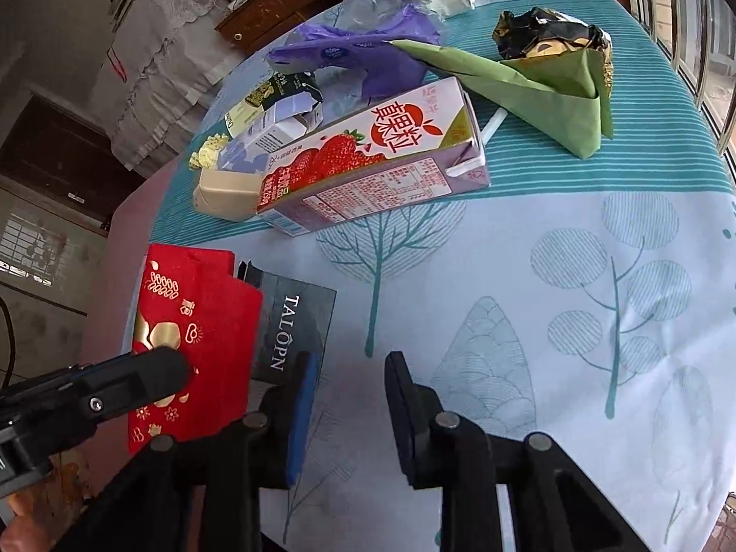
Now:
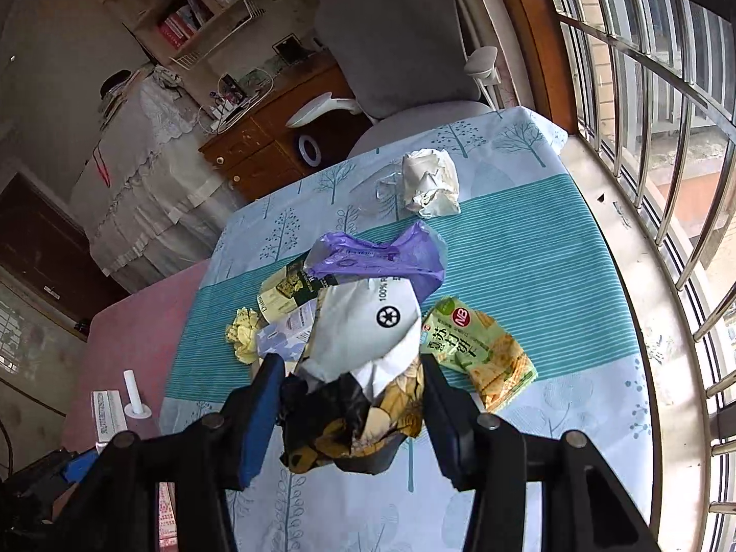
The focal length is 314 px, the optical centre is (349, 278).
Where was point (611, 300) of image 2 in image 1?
[686, 113]
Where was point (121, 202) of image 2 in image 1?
[138, 94]
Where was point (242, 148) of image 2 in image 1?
[261, 22]
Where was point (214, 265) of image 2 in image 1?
[207, 117]
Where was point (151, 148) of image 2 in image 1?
[165, 35]
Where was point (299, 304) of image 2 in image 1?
[265, 109]
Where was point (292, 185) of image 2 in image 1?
[295, 27]
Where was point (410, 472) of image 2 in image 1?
[371, 322]
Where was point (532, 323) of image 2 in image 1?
hidden
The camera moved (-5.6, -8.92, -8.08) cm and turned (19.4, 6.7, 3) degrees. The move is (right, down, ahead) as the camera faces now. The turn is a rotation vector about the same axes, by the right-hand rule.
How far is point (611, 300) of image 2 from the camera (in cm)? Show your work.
In image 1: (686, 113)
Lens distortion: too large to triangulate
Estimated depth ≈ 20.5 cm
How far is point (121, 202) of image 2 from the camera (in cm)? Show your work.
In image 1: (138, 94)
Lens distortion: too large to triangulate
Estimated depth ≈ 147.6 cm
